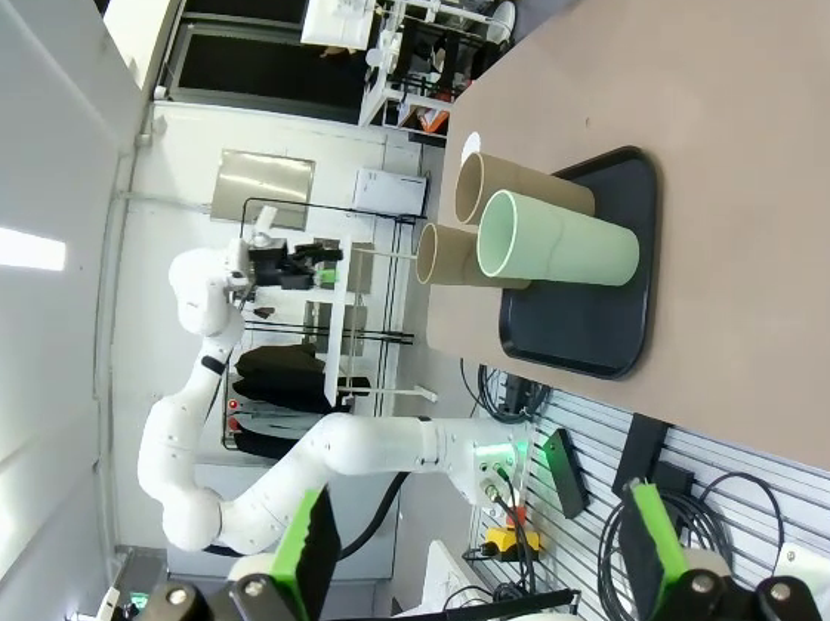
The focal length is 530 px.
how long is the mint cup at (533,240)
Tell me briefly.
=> Best guess, 17 cm.
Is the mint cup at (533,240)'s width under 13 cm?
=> Yes.
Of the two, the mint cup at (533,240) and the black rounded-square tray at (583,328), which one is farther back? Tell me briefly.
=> It's the black rounded-square tray.
